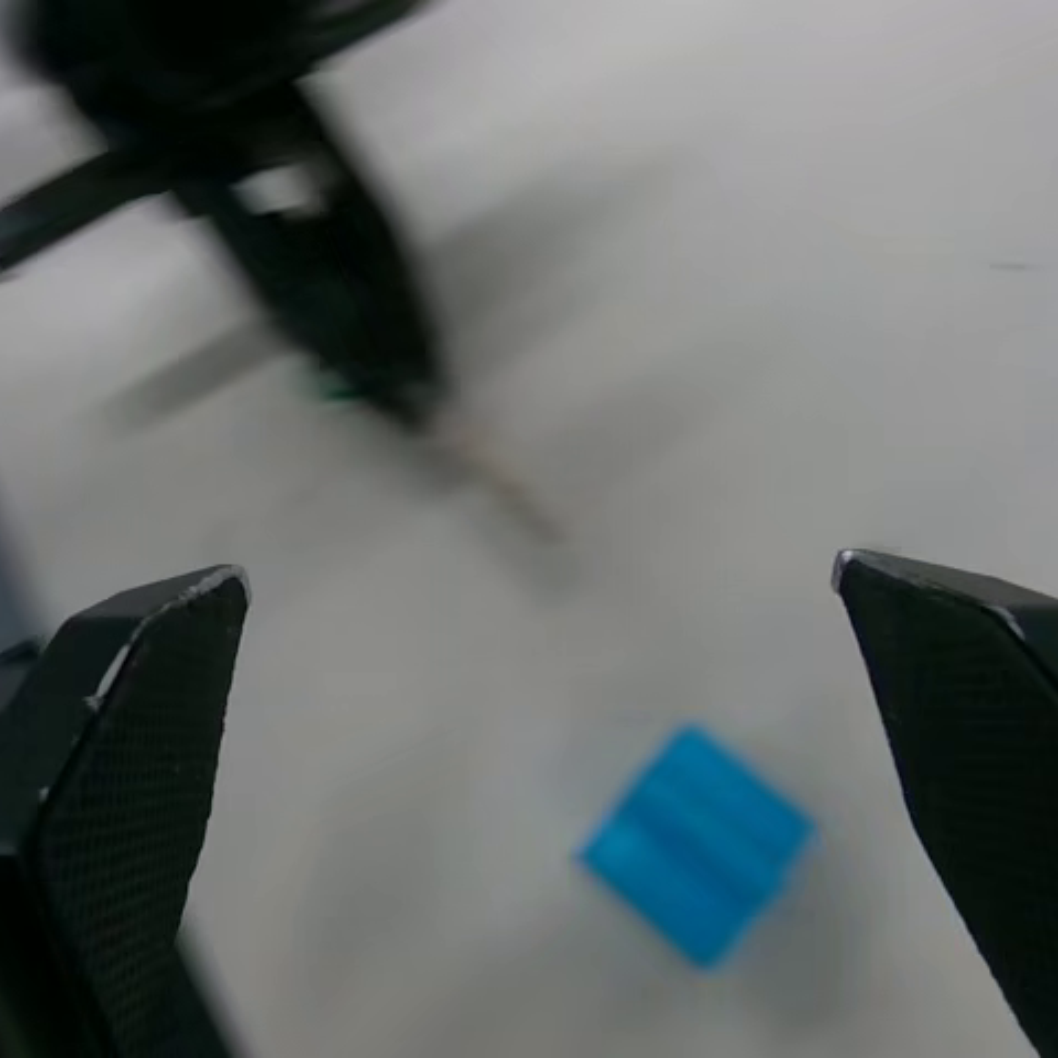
Where along the depth axis is the blue block, counting from the camera (metres)? Digits only. Answer: 0.142
Give your best guess for how wide the blue block is. (Unit: metres) Digits only. Answer: 0.029
